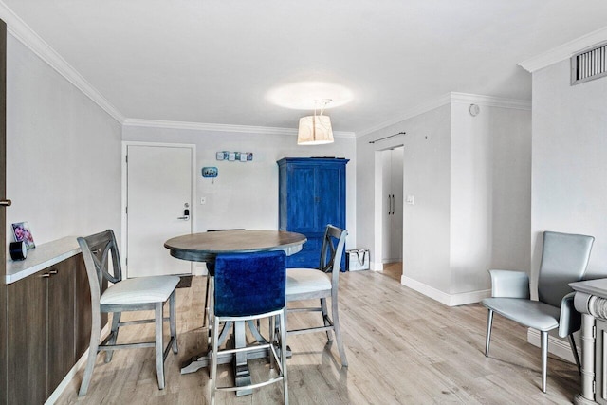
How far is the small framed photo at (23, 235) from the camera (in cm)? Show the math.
Endpoints: (20, 221), (28, 250)
Physical size ≈ 18.6 cm
Apparent size = sqrt((28 - 20)^2 + (250 - 221)^2) = 30 px
Focal length ≈ 320 px
Distance from the camera = focal length * physical size / apparent size = 320 * 18.6 / 30 = 198.4 cm
